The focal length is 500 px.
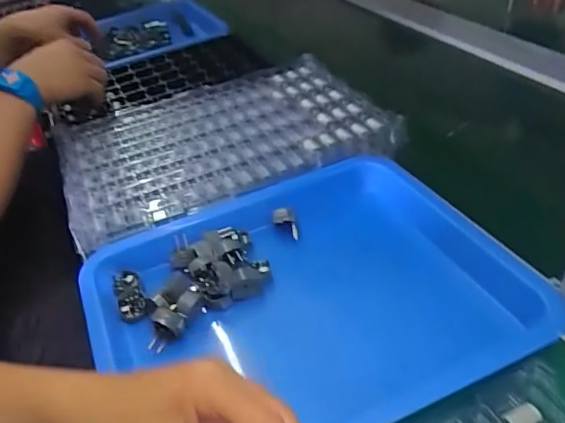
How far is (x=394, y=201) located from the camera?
51.6 cm

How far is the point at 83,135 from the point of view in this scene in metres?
0.629

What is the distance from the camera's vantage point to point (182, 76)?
2.562ft

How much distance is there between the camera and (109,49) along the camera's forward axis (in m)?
0.927

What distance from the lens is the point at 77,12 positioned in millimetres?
881

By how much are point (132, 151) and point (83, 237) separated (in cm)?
14.6

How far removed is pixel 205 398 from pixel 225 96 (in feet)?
1.645

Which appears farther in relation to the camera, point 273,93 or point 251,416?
point 273,93

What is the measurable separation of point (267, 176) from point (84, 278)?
20.9 centimetres

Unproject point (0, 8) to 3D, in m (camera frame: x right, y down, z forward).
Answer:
(-0.524, -0.379, 0.903)

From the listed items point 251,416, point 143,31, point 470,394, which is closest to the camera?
point 251,416

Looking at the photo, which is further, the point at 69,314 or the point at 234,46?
the point at 234,46

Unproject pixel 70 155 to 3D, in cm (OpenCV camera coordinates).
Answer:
(-25.7, -6.7, 59.1)

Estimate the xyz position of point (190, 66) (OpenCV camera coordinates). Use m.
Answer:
(-0.150, -0.237, 0.810)

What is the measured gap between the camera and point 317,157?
544 mm

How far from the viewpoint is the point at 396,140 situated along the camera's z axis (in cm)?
56.6

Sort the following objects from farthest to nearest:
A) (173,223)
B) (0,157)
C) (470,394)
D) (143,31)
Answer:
(143,31), (0,157), (173,223), (470,394)

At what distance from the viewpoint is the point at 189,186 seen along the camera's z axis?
528mm

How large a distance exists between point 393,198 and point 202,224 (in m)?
0.194

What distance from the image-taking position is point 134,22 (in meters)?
0.993

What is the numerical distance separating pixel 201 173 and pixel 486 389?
33.9 centimetres

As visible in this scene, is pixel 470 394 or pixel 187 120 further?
pixel 187 120

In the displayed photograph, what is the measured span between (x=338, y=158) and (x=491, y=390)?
285 mm
